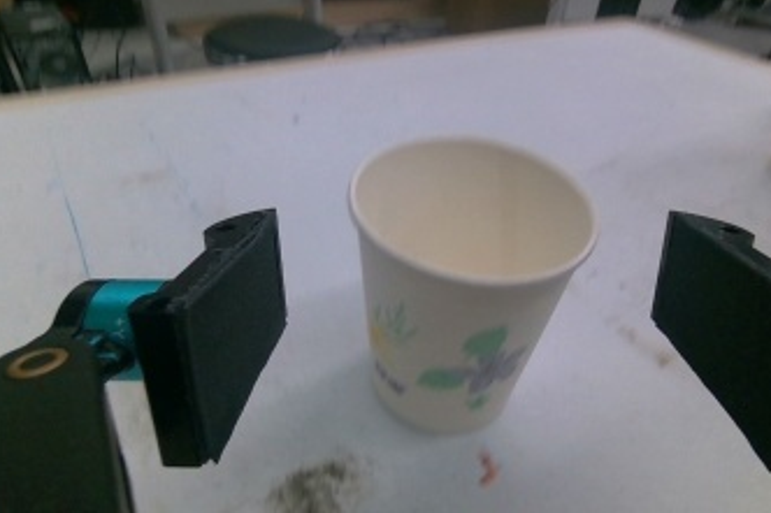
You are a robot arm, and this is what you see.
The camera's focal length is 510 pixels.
A ruler laid along the cup near (474, 219) would read about 93 millimetres.
The real-world width of the cup near (474, 219) is close to 60 millimetres.
